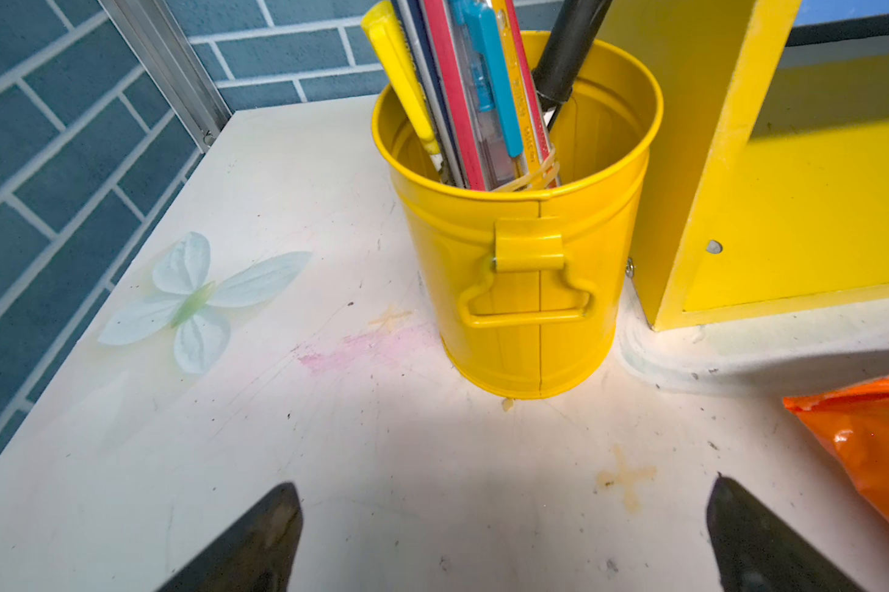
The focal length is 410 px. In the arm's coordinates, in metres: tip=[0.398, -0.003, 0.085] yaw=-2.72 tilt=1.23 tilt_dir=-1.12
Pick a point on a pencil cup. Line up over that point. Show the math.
Pencil cup: pixel (520, 291)
Where the gripper would land: (510, 567)
Gap right in the picture: about 0.007 m
Gap up in the picture: about 0.057 m
Picture right, in the arm's axes = (cos(yaw), sin(yaw)) = (cos(-2.72), sin(-2.72)) = (-0.912, -0.409)
Picture up, in the arm's axes = (-sin(yaw), cos(yaw)) = (0.409, -0.912)
Move = gap right * picture right + gap up * picture up = 0.007 * (-0.912, -0.409) + 0.057 * (0.409, -0.912) = (0.017, -0.055) m
Target = tip + move = (0.398, -0.003) + (0.017, -0.055) = (0.415, -0.058) m
Length of the move = sqrt(0.017^2 + (-0.055)^2) = 0.058 m
Lined up before moving (within 0.02 m)? 0.058 >= 0.02, so no
